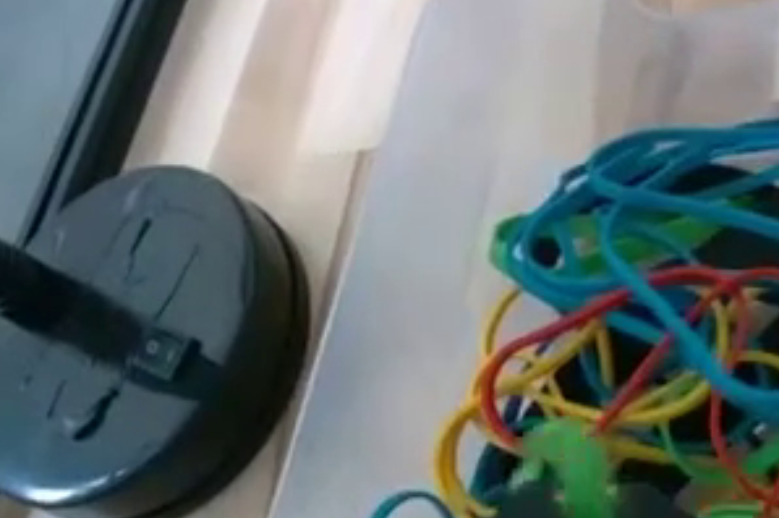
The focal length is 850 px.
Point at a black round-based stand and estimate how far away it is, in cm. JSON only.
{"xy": [111, 440], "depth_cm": 25.9}
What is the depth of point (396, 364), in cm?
26.5
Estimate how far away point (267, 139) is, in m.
0.33
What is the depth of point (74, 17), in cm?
221.4
